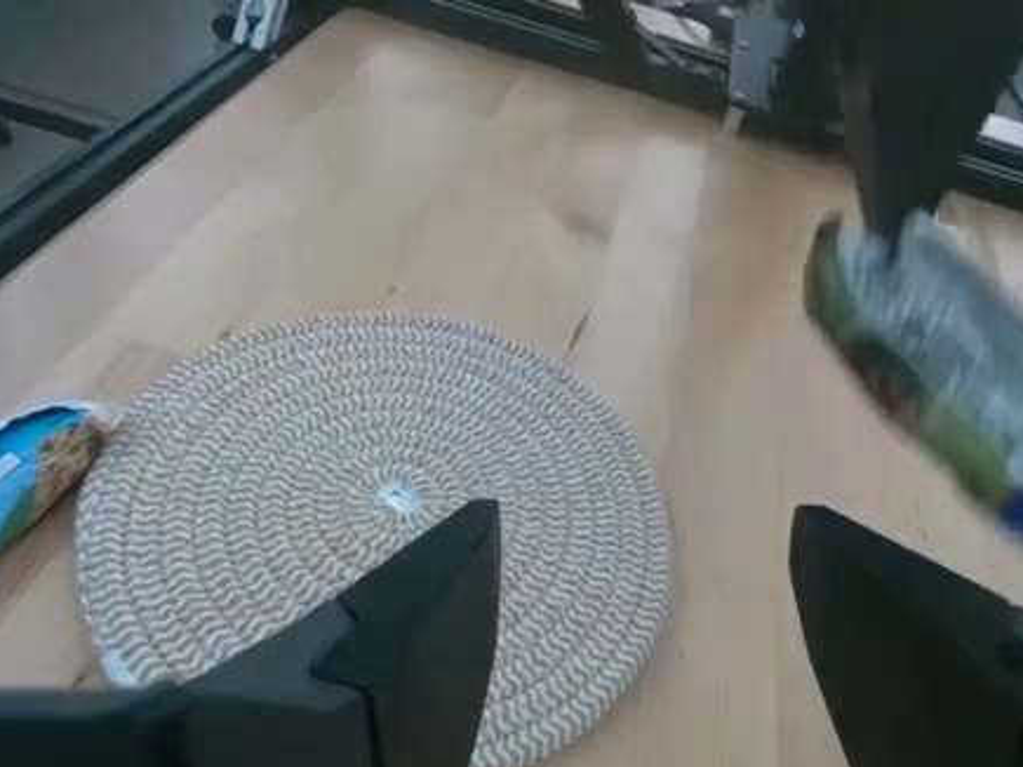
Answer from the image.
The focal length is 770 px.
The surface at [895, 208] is 153 millimetres above the tabletop.
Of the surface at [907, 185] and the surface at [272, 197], the surface at [272, 197] is lower.
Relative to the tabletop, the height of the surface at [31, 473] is 19 millimetres.
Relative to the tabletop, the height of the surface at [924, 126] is 170 millimetres.
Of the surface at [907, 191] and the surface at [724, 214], the surface at [724, 214] is lower.
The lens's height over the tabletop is 230 millimetres.
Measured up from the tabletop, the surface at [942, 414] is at 129 millimetres.
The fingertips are 142 millimetres off the tabletop.
